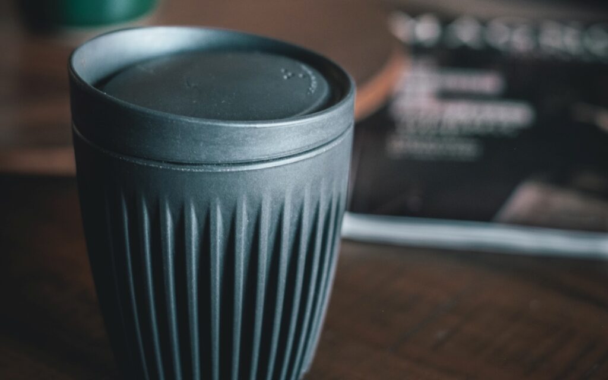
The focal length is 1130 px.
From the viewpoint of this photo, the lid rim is 0.35 metres away.
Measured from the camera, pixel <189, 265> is 0.37 metres away.
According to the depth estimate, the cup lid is 0.37 metres from the camera.
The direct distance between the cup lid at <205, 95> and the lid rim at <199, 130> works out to 0.03 metres.
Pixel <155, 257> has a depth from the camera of 0.37 metres.
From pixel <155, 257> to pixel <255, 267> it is 0.03 metres.
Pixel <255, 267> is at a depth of 0.38 metres.
